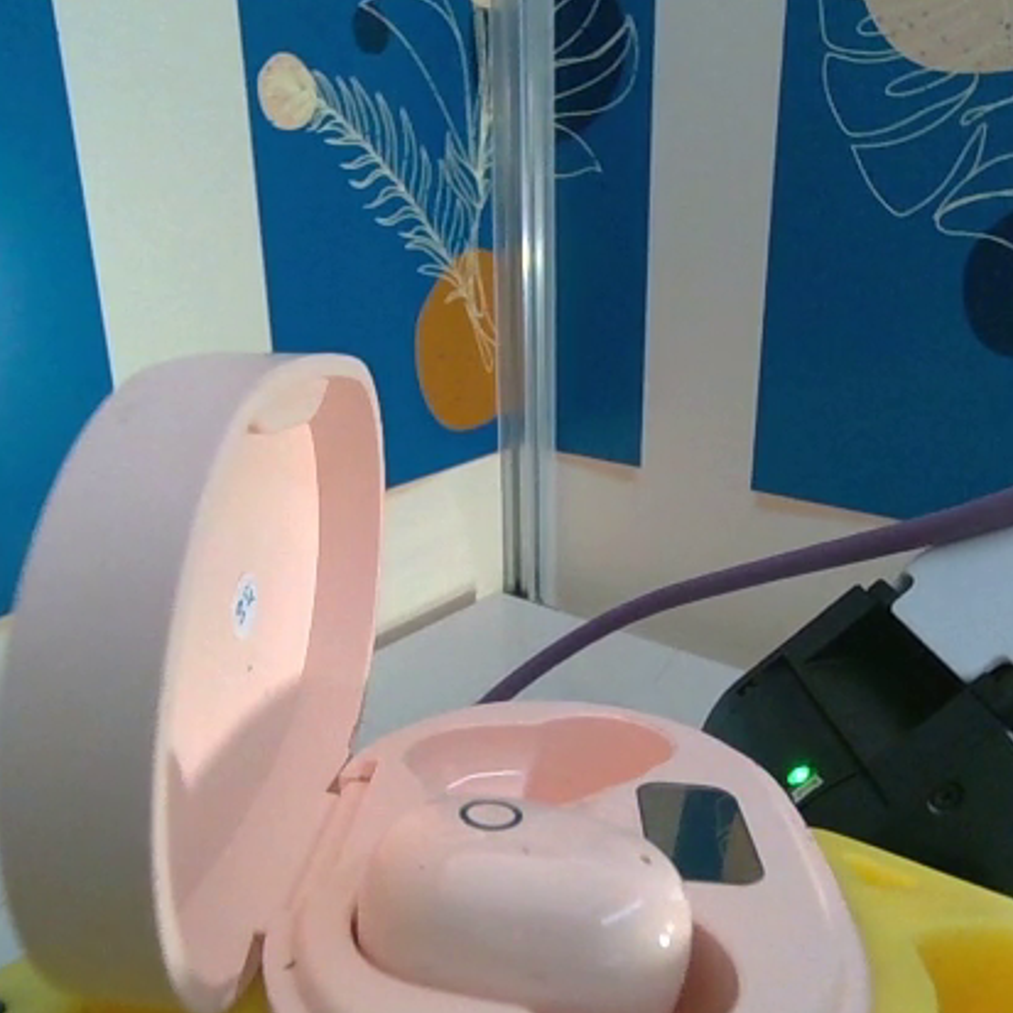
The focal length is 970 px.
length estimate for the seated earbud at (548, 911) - 0.02 meters
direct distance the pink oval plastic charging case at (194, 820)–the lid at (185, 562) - 0.03 meters
